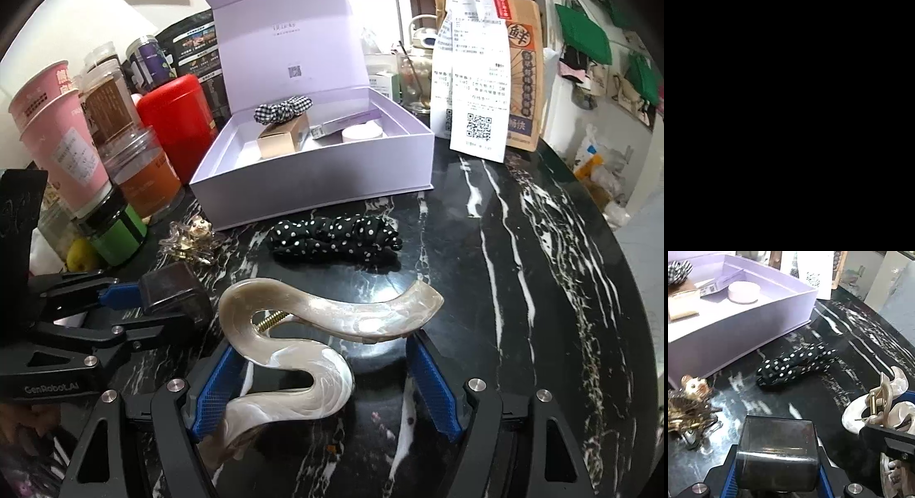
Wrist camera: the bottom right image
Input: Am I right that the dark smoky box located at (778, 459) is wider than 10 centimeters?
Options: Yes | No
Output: No
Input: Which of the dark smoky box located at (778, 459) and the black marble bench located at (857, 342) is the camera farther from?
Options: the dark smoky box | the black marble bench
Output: the black marble bench
